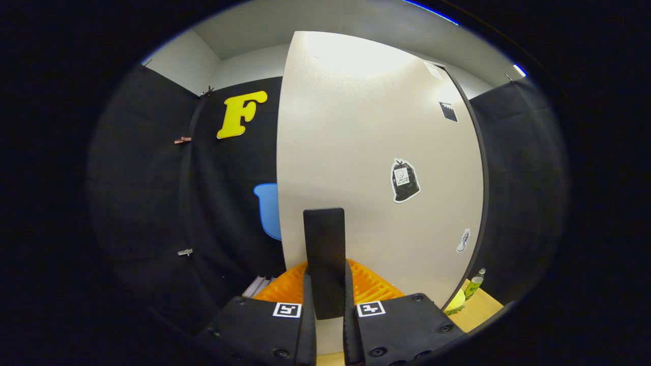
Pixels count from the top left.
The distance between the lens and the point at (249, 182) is 28.3 inches.
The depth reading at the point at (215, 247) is 26.0 inches.
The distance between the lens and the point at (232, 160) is 27.9 inches.
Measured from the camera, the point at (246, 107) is 27.1 inches away.
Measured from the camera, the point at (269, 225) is 27.6 inches away.
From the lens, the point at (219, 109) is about 26.9 inches away.
